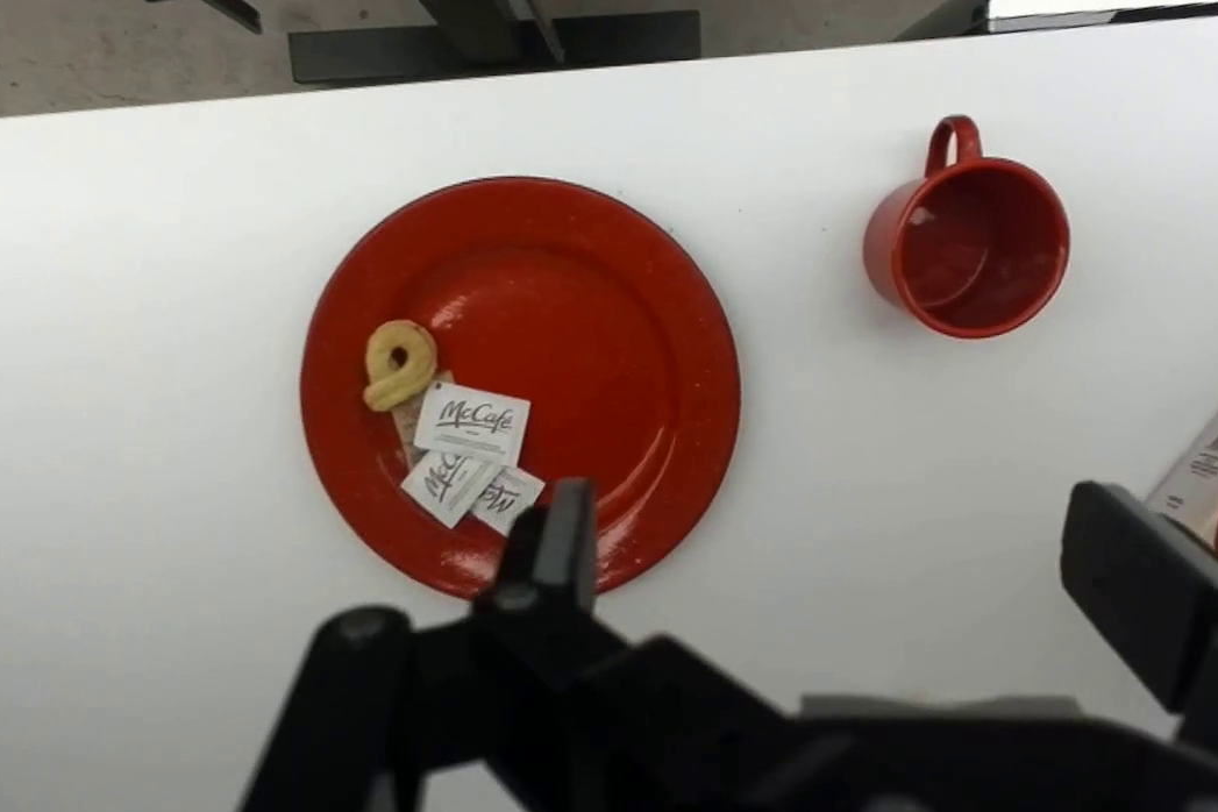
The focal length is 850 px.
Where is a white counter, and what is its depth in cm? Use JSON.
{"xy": [154, 652], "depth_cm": 55.4}
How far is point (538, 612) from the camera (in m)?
0.111
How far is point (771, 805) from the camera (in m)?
0.074
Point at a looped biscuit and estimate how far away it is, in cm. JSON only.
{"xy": [391, 387], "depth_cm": 50.0}
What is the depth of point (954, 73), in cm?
49.5
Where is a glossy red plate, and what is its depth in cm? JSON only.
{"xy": [618, 350], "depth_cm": 51.9}
